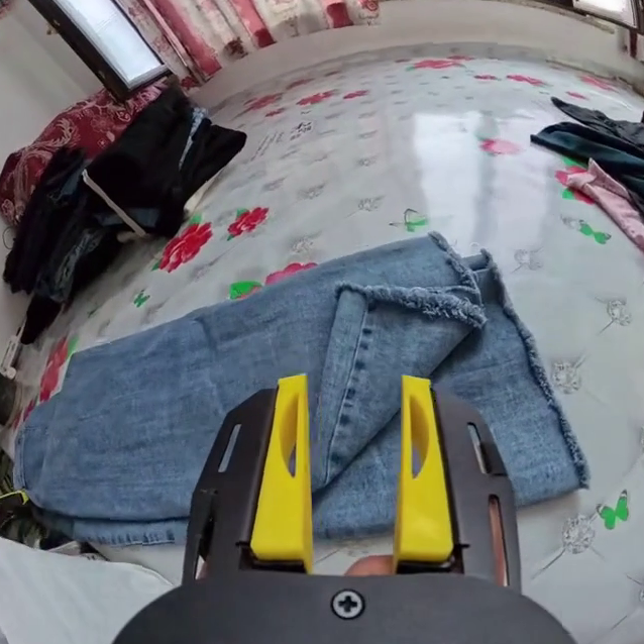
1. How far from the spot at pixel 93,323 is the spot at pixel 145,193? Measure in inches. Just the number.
12.1
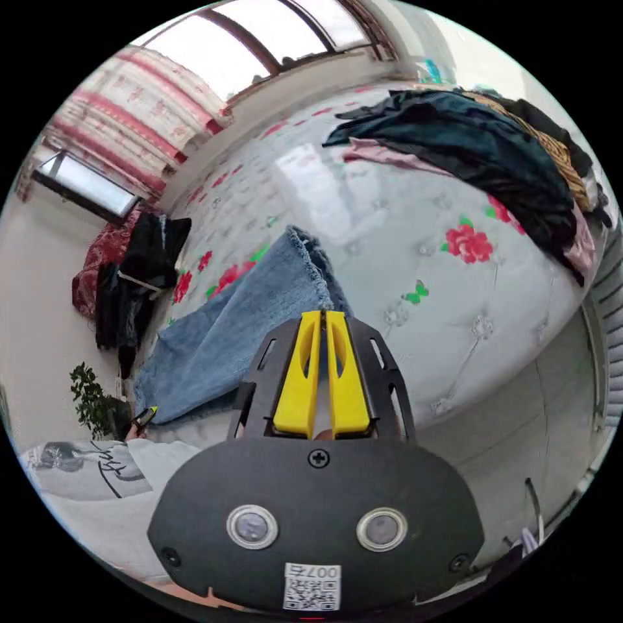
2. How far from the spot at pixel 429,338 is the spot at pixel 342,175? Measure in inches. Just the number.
16.0
